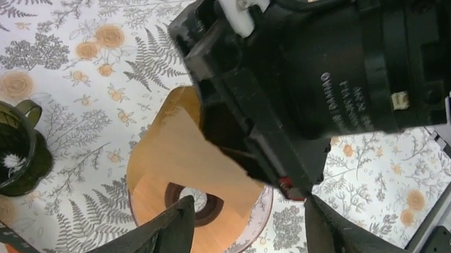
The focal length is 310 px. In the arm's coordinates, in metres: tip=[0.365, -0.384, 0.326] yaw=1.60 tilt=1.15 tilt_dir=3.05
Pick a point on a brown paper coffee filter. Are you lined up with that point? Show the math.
Brown paper coffee filter: at (175, 136)
Where the gripper would land if it went straight down: (206, 226)
Offset right in the image ≈ -0.036 m
Offset up in the image ≈ 0.044 m
Image right, in the arm's axes = (cos(yaw), sin(yaw)) = (cos(1.60), sin(1.60)) = (-0.029, 1.000)
Image up, in the arm's axes = (-sin(yaw), cos(yaw)) = (-1.000, -0.029)
Move = offset right * image right + offset up * image up = -0.036 * (-0.029, 1.000) + 0.044 * (-1.000, -0.029) = (-0.043, -0.037) m
New position = tip + move = (0.365, -0.384) + (-0.043, -0.037) = (0.322, -0.421) m
Length of the move = sqrt((-0.043)^2 + (-0.037)^2) = 0.057 m
Lined up (within 0.02 m)? 0.057 >= 0.02, so no
